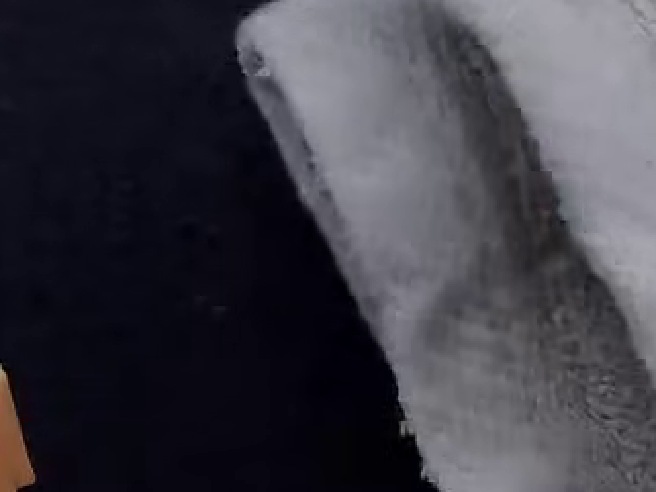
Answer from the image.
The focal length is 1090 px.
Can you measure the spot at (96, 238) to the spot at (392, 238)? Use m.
0.043 m
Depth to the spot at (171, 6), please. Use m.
Close to 0.151 m.
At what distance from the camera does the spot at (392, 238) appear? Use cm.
12.5 cm or so.
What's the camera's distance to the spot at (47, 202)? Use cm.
About 14.6 cm from the camera.
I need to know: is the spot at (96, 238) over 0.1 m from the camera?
Yes.
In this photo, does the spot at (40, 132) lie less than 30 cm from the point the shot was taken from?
Yes.
